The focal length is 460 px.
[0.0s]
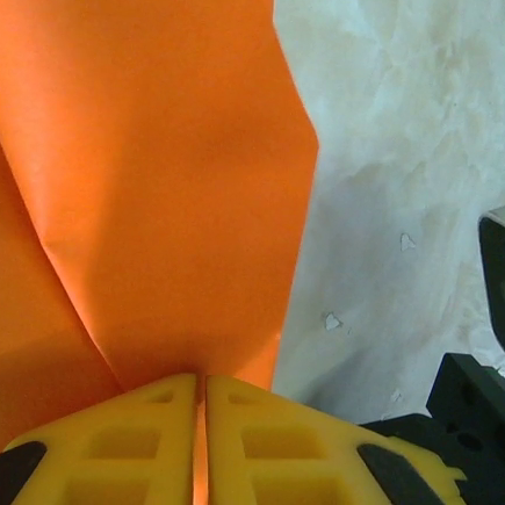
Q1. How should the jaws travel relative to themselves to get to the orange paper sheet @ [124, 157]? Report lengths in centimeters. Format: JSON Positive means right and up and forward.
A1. {"right_cm": -1, "up_cm": 5, "forward_cm": 0}

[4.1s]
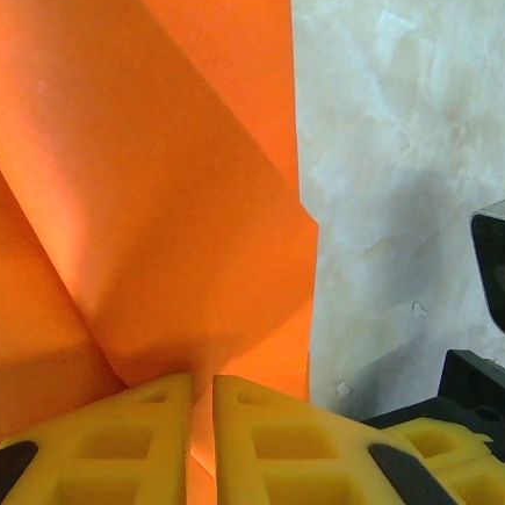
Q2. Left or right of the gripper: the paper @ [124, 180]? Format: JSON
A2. {"estimate": "left"}

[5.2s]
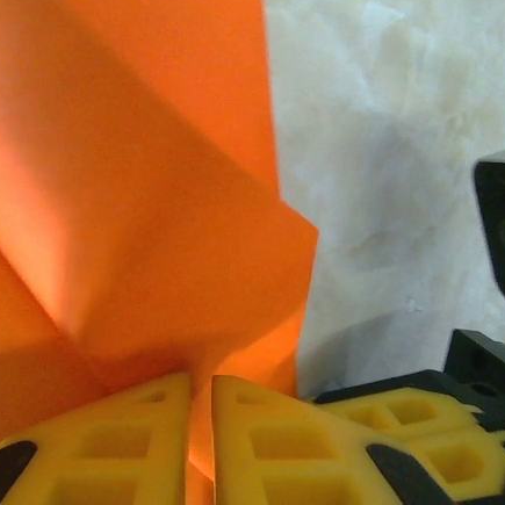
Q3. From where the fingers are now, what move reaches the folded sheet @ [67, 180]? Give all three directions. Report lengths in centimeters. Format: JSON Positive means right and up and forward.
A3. {"right_cm": -2, "up_cm": 5, "forward_cm": 0}

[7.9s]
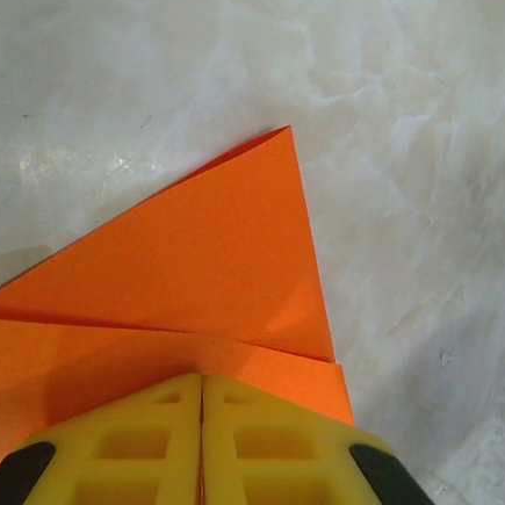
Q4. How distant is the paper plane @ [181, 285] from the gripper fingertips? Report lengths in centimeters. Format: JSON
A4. {"estimate_cm": 3}

